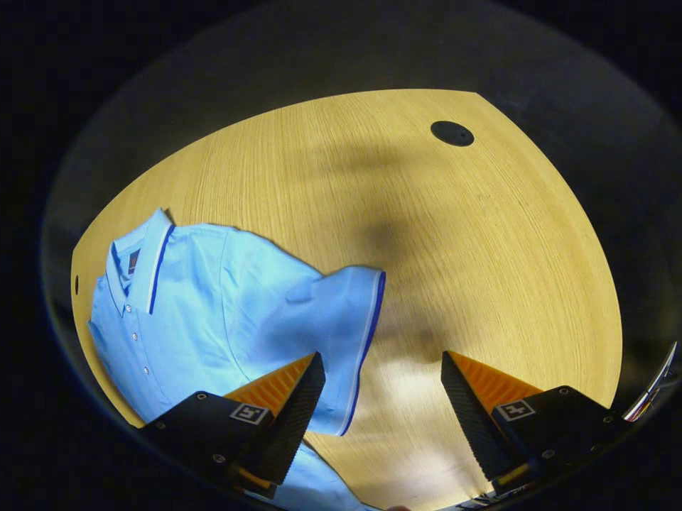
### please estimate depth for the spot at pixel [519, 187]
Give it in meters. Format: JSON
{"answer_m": 0.173}

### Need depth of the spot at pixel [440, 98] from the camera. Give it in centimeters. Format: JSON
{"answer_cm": 23.2}

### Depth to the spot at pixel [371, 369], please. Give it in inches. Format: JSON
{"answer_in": 5.5}

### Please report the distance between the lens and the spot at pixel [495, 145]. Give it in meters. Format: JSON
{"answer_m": 0.195}

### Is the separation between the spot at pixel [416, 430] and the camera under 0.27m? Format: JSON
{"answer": true}

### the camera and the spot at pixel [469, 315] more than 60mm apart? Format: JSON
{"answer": true}

